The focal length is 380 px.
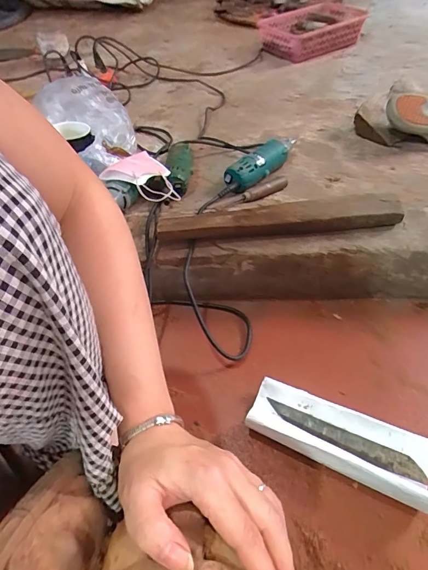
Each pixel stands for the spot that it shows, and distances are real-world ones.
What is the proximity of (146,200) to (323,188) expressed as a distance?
342mm

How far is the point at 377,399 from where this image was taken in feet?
1.626

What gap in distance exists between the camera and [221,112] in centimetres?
100.8

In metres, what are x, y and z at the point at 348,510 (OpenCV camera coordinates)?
(0.150, 0.250, 0.419)

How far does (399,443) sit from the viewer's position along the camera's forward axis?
1.438 feet

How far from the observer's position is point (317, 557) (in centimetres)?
38.8

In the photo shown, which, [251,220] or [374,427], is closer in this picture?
[374,427]

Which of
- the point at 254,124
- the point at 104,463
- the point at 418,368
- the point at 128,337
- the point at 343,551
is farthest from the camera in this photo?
the point at 254,124

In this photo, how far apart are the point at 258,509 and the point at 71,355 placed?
15.7 centimetres

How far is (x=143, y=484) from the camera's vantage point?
0.240 meters

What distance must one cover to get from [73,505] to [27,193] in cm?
21.1

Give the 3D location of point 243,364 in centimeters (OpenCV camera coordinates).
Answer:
(4.3, 11.3, 53.9)

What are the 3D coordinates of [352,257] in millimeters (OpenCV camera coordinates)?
(204, -41, 559)

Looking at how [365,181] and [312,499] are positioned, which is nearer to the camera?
[312,499]

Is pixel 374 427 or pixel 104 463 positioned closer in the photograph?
pixel 104 463

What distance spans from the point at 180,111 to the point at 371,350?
757 mm

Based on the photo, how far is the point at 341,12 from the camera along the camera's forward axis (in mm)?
1498

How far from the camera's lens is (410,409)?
0.483 meters

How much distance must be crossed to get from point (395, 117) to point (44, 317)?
2.991ft

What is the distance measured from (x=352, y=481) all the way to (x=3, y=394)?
39.3cm

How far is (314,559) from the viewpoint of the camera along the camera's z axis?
1.271 ft

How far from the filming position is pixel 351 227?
56.9cm

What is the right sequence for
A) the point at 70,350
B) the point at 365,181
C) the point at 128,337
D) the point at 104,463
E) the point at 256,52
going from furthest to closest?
the point at 256,52 > the point at 365,181 > the point at 128,337 > the point at 104,463 > the point at 70,350
